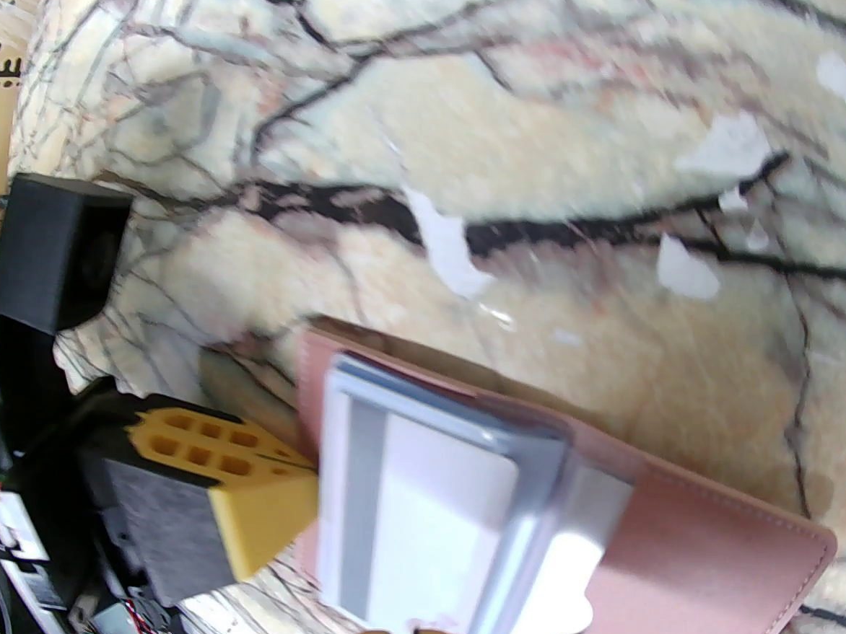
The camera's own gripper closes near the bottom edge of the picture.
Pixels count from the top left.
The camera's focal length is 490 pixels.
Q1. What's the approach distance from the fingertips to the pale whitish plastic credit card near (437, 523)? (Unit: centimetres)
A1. 3.4 centimetres in the pointing direction.

